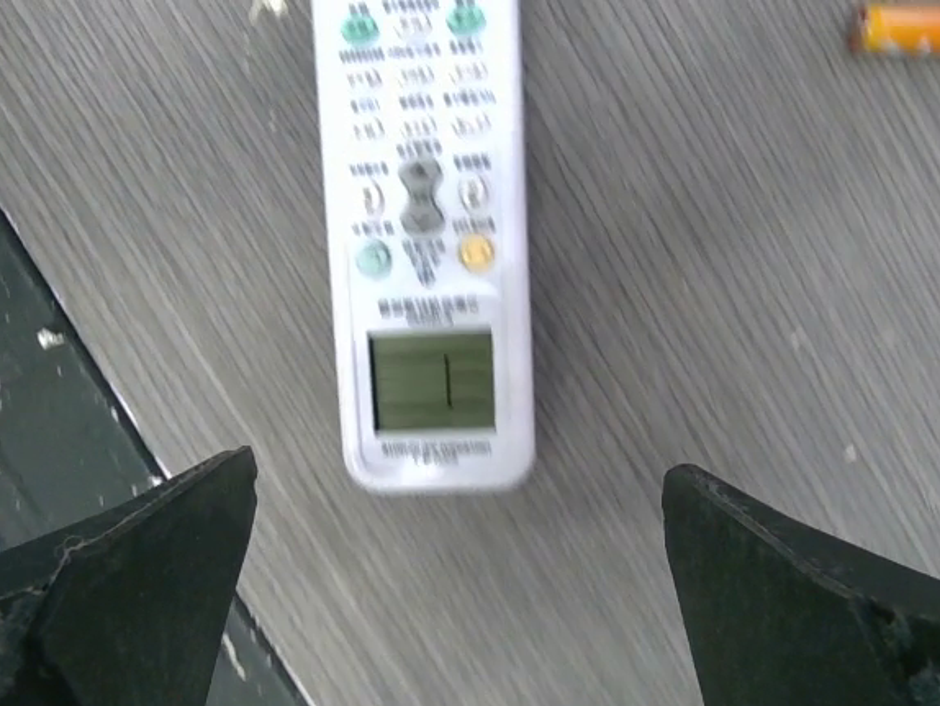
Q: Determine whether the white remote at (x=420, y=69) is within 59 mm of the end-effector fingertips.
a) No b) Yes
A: a)
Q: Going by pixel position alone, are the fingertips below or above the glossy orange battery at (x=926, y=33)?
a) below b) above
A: a)
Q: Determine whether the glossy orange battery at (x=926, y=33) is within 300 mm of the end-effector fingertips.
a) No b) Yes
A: b)
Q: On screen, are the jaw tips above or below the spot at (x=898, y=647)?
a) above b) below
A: a)
